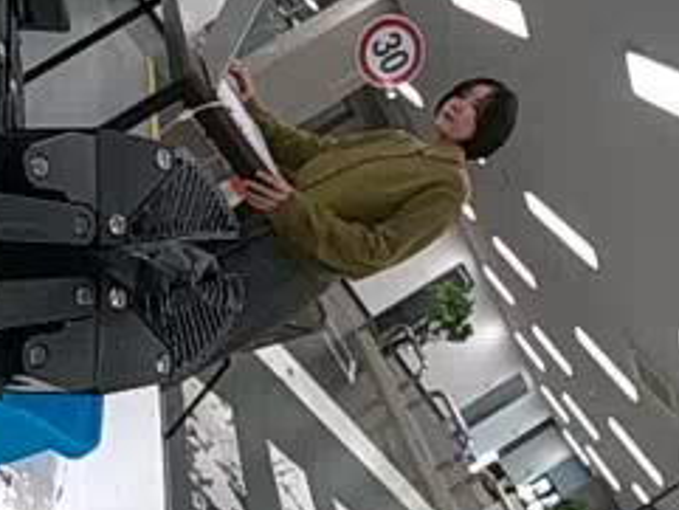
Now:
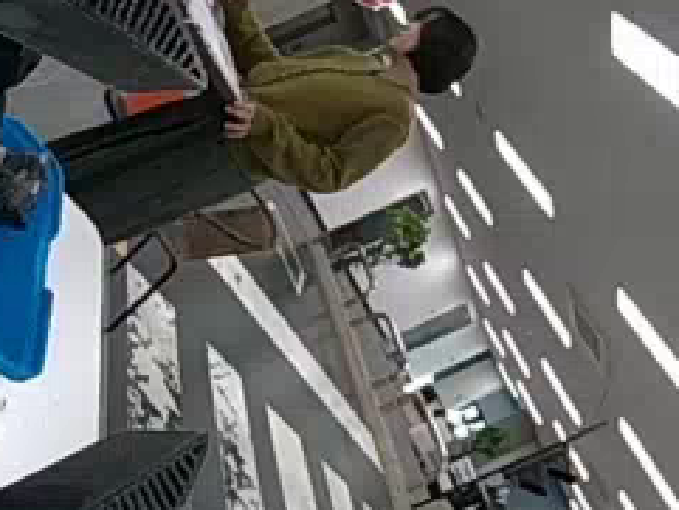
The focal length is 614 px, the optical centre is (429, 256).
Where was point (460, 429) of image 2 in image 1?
[534, 505]
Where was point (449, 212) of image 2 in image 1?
[490, 281]
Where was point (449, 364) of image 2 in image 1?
[512, 438]
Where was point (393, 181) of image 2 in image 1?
[428, 260]
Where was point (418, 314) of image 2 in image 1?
[473, 389]
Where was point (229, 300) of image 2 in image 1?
[284, 392]
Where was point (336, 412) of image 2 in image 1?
[405, 500]
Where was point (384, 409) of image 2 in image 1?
[453, 493]
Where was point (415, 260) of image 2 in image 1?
[463, 333]
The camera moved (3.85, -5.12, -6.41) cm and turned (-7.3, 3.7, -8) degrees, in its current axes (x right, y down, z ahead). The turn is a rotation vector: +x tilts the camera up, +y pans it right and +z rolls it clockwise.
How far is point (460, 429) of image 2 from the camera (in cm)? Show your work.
Same point in image 1: (534, 505)
Lens distortion: small
Corrected for the turn = (534, 505) rotated by (7.3, -3.7, 8) degrees = (462, 425)
Disparity in y = 425 − 429 = -4 px, too small to triangulate
Estimated depth ≈ 845.9 cm
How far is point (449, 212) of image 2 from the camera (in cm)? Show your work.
Same point in image 1: (490, 281)
Lens distortion: small
Corrected for the turn = (490, 281) rotated by (7.3, -3.7, 8) degrees = (452, 208)
Disparity in y = 208 − 212 = -4 px, too small to triangulate
Estimated depth ≈ 846.3 cm
